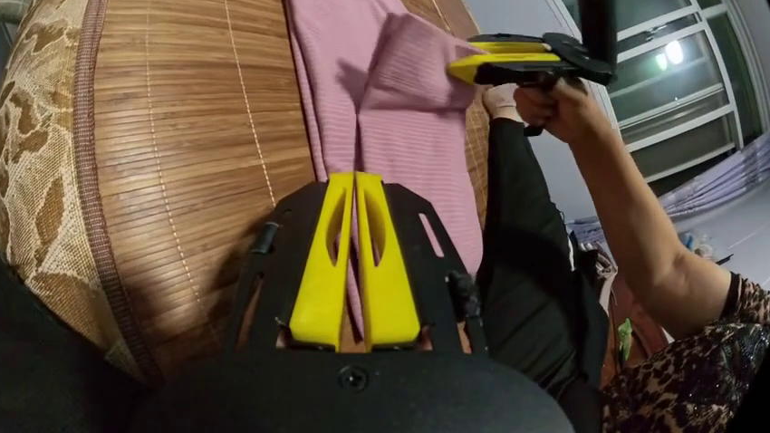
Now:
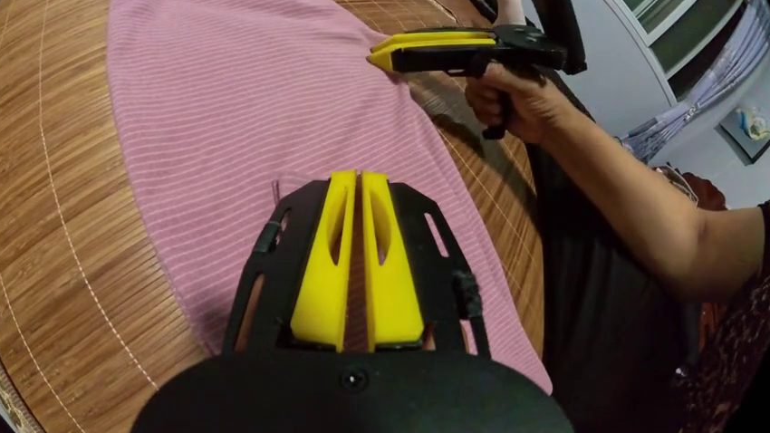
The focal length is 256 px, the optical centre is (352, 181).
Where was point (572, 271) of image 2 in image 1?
[499, 254]
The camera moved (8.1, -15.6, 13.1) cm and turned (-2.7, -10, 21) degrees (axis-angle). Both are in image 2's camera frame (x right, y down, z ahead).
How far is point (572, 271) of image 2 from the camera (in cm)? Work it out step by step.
Match in image 1: (499, 254)
Lens distortion: too large to triangulate
Depth by eye ~ 32.5 cm
